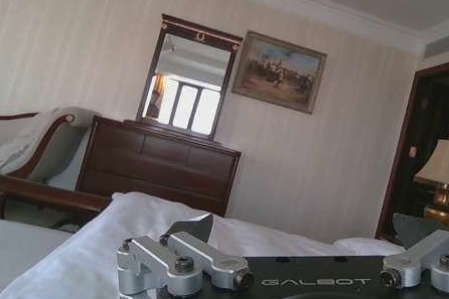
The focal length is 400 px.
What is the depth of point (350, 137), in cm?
397.8
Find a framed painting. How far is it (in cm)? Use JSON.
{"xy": [279, 72], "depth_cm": 382.9}
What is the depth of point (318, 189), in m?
3.89
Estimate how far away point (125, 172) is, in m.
3.09
